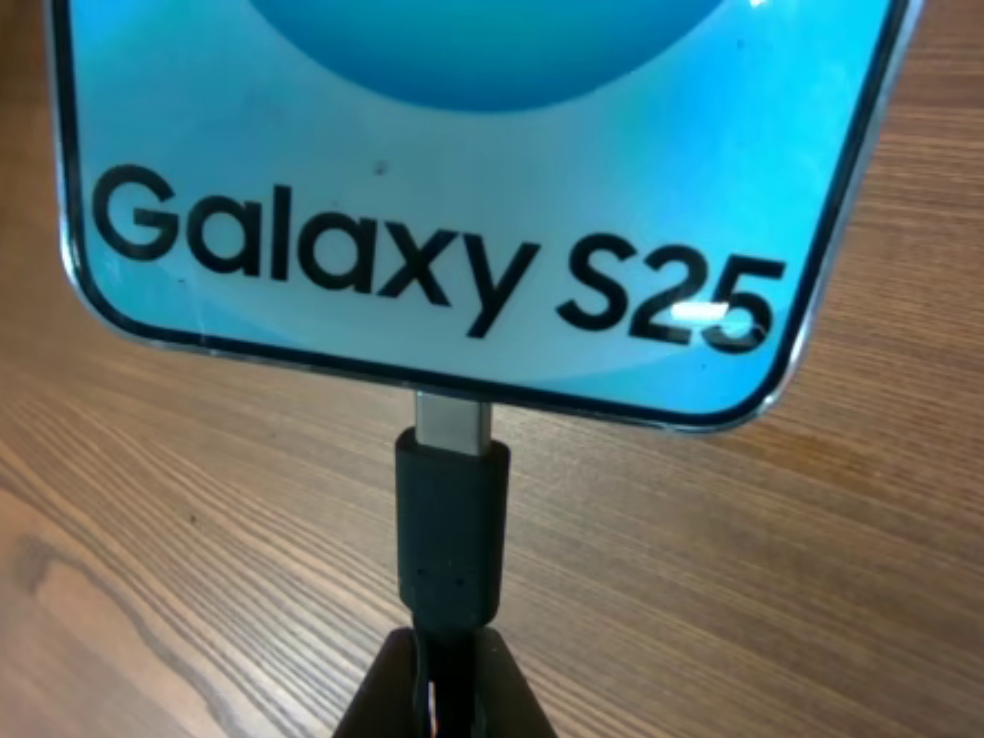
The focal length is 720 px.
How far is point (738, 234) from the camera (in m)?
0.061
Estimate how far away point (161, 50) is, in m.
0.060
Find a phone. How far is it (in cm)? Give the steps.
Position in the image: (494, 201)
Opposite edges: (63, 215), (845, 215)
Span in pixels = 845 - 63 = 782 px
True span: about 6.9 cm
Distance from the camera = focal length * true span / span in pixels = 720 * 6.9 / 782 = 6.4 cm
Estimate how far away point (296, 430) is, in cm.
43.4
